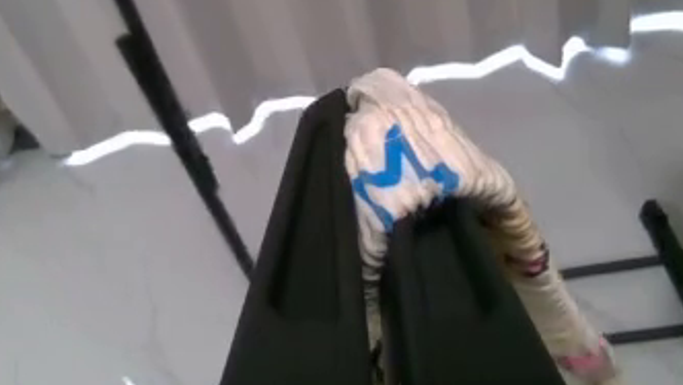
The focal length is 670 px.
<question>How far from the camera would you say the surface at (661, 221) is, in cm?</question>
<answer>I'd estimate 126.6 centimetres.</answer>
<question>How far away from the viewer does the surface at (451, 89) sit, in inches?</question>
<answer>Somewhere near 65.2 inches.</answer>
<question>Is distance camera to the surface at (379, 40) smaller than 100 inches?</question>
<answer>Yes</answer>
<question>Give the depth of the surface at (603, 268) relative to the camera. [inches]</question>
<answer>I'd say 49.1 inches.</answer>
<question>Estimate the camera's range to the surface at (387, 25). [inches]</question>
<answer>It's about 62.3 inches away.</answer>
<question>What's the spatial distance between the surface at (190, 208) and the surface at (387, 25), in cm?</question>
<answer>The distance is about 64.0 centimetres.</answer>
